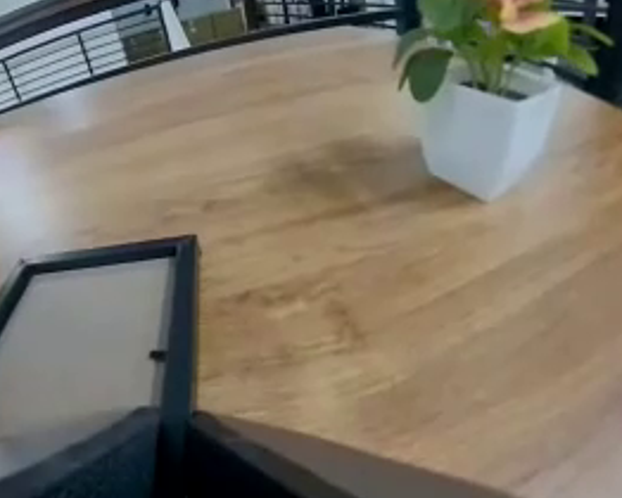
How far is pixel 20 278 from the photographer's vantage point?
140 mm

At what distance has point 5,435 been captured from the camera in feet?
0.30

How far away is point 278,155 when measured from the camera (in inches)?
11.41

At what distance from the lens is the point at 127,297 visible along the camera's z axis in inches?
5.58

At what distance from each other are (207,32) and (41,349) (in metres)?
6.04

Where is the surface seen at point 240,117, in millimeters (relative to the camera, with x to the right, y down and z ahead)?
(-68, -141, 366)

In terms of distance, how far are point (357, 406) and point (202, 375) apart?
61 millimetres

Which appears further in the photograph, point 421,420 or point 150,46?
point 150,46

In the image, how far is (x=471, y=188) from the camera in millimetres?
235

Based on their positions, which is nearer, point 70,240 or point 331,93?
point 70,240

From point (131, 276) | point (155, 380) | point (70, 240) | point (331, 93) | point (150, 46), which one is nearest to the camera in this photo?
point (155, 380)

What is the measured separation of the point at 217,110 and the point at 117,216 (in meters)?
0.21

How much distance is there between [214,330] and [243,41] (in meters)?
0.88

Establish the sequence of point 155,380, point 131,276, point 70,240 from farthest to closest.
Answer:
point 70,240 > point 131,276 > point 155,380

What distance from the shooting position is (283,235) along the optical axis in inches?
8.26

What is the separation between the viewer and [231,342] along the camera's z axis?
153 mm

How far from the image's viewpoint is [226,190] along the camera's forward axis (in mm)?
250

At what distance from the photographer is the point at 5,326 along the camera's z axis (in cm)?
11.9

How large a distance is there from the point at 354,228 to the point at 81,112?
0.49 metres

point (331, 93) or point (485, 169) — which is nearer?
point (485, 169)

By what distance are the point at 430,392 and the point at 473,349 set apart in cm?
2.9

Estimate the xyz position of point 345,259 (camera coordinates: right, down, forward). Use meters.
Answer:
(0.018, 0.005, 0.194)

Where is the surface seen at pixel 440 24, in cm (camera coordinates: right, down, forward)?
(8.0, -12.2, 19.1)
